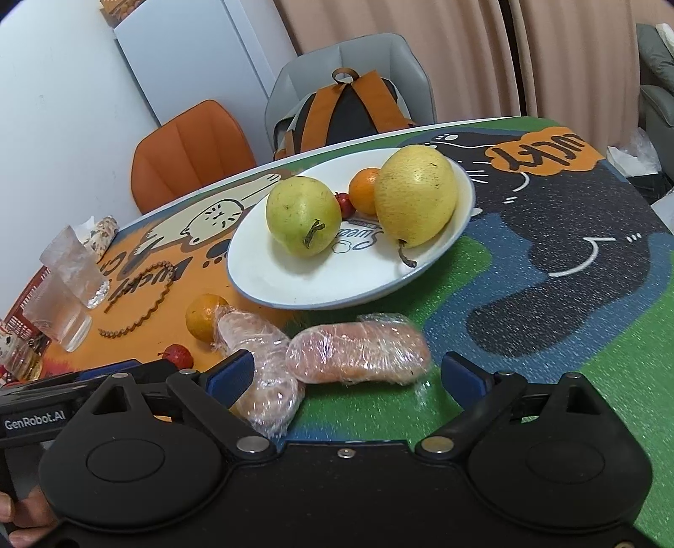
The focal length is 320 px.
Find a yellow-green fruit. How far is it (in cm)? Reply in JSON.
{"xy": [303, 212], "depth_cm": 23.0}
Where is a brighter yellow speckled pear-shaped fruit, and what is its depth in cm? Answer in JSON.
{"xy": [415, 187], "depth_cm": 20.0}
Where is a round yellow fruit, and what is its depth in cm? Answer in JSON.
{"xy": [200, 315], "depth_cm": 22.1}
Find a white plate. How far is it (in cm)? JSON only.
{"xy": [361, 267], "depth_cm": 23.9}
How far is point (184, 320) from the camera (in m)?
0.28
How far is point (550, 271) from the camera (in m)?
0.18
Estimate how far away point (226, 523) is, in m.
0.04
